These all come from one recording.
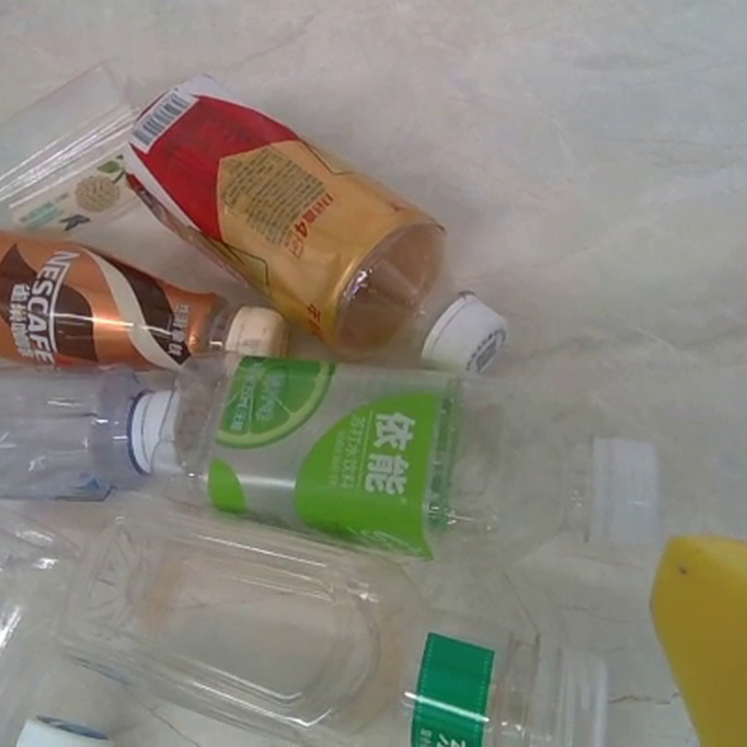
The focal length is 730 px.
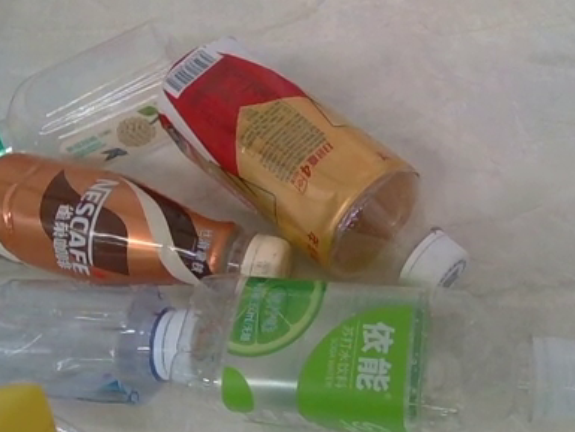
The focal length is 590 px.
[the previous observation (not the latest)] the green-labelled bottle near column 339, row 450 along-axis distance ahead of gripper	11.9 centimetres
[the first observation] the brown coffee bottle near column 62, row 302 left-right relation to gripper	Left
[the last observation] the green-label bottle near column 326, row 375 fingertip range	13.2 centimetres
